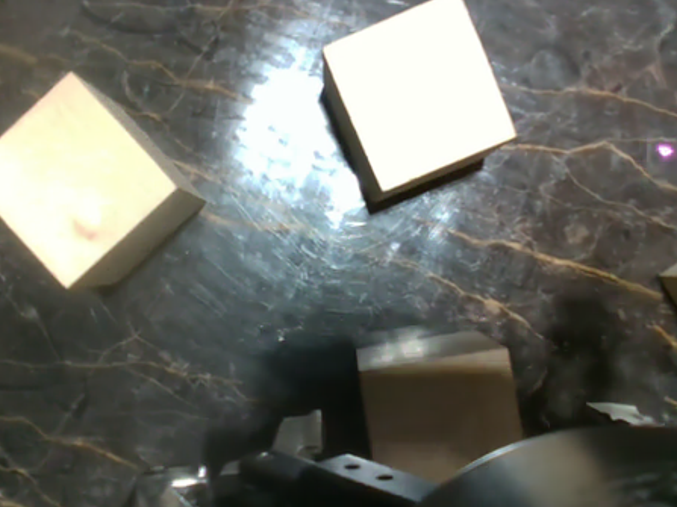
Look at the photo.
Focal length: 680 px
- Which object lies further away from the lens, the spot at pixel (532,429) or the spot at pixel (99,103)?
- the spot at pixel (532,429)
- distance from camera to the spot at pixel (73,31)? Use millimeters.
- 267 millimeters
- Depth to the spot at pixel (129,430), please. Use millimeters.
- 265 millimeters
- The spot at pixel (149,255) — depth? Use millimeters.
- 266 millimeters
- The spot at pixel (99,103) to the spot at pixel (623,129), how far? Use millimeters.
- 194 millimeters
- depth of the spot at pixel (623,129)
Use millimeters.
- 270 millimeters
